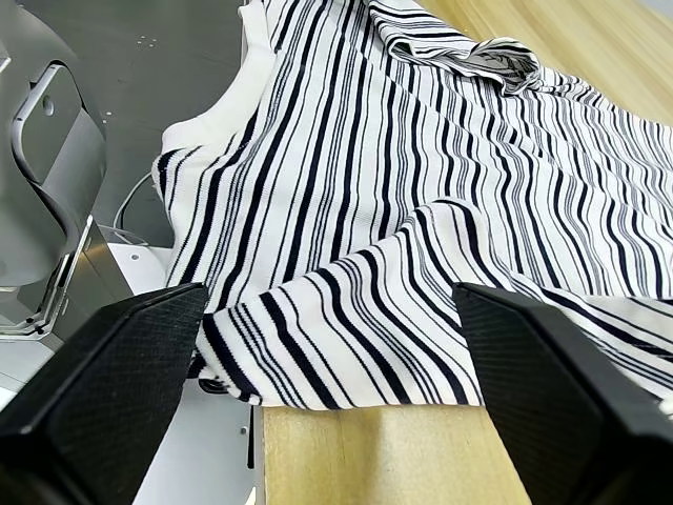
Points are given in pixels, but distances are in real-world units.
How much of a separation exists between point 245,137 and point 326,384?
0.364ft

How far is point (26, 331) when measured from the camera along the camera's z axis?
218mm

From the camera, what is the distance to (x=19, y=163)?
129mm

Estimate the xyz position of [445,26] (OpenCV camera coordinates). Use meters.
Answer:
(0.086, -0.191, 0.250)

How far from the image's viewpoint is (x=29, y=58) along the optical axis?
0.13 metres

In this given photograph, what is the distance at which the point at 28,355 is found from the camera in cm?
24.8

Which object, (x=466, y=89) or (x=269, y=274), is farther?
(x=466, y=89)

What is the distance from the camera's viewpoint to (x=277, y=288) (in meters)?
0.11

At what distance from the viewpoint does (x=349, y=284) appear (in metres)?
0.12

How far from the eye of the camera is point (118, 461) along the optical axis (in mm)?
60

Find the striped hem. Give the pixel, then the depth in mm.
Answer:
(347, 359), 105 mm

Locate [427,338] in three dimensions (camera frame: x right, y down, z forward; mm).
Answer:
(34, 25, 117)

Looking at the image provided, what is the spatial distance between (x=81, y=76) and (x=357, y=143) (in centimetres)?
15.0

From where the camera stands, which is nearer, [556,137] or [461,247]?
[461,247]

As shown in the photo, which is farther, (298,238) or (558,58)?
(558,58)

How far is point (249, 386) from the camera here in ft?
0.30

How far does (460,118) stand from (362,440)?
7.96 inches

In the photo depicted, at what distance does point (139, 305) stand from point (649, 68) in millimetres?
631
